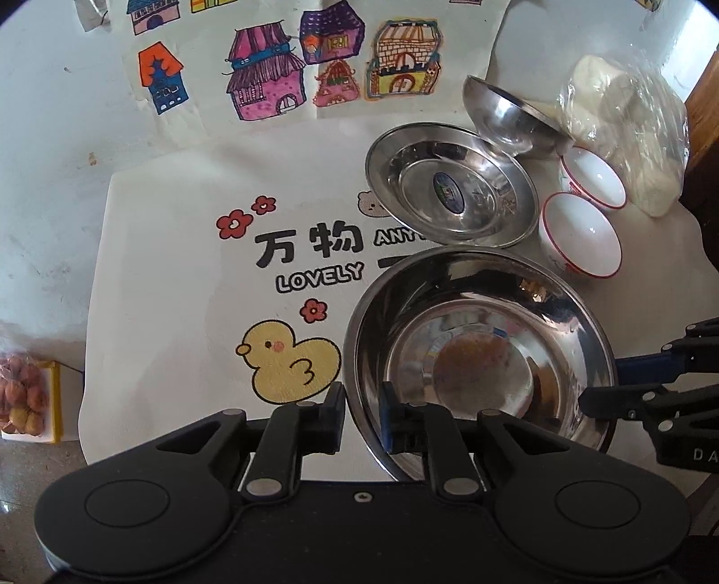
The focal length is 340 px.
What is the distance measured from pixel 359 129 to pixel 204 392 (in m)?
0.29

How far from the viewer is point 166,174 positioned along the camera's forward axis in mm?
285

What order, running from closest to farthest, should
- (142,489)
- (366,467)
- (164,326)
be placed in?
(142,489) < (366,467) < (164,326)

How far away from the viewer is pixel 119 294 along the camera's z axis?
0.770ft

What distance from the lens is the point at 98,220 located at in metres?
0.34

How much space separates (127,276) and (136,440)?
14.0cm

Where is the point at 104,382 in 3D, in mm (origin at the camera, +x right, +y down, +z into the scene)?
(-207, 59, 204)

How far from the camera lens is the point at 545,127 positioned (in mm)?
229

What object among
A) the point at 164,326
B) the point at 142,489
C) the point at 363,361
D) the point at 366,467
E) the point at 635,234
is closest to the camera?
the point at 142,489

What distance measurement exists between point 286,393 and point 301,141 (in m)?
0.24

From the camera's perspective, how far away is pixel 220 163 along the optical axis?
29.2cm

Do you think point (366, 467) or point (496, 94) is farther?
point (496, 94)

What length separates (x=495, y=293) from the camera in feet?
0.62

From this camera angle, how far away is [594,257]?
0.27 meters

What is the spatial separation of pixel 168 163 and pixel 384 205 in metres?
0.24

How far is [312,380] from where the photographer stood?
220mm

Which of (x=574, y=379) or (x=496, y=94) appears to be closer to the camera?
(x=574, y=379)

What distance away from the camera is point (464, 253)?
0.18 m

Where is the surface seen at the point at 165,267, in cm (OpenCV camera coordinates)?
(-16.6, -3.4, 24.6)

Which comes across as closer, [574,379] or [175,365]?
[574,379]

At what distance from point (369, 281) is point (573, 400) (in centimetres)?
16.5

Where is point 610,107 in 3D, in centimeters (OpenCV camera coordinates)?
(26.7, -21.8, 23.9)

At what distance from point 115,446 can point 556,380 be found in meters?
0.31
